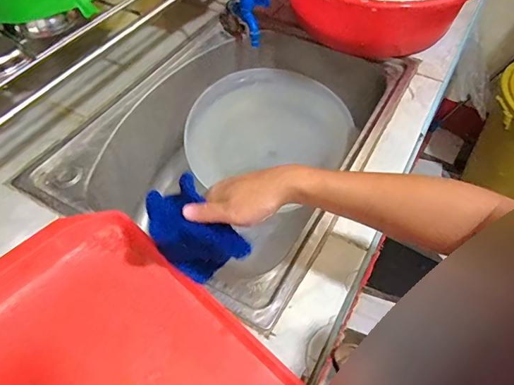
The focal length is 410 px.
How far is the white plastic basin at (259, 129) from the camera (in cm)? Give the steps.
Edges: (183, 144), (352, 117)
Real size ≈ 36.8 cm
Size in pixels = sqrt((352 - 183)^2 + (144 - 117)^2) = 171 px
Distance from the camera = focal length * real size / size in pixels = 410 * 36.8 / 171 = 88.2 cm
